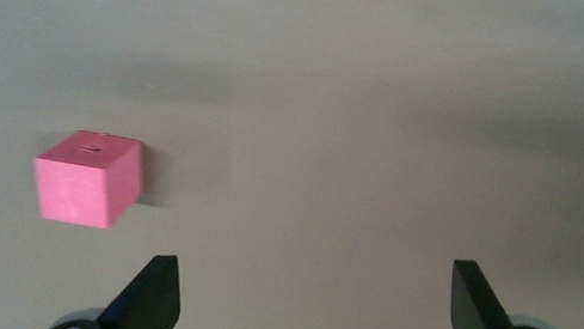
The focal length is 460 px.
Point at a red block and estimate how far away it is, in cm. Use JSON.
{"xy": [91, 174], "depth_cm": 38.1}
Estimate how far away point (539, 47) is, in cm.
37.4
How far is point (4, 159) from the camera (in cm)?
45.1
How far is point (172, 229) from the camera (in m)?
0.46
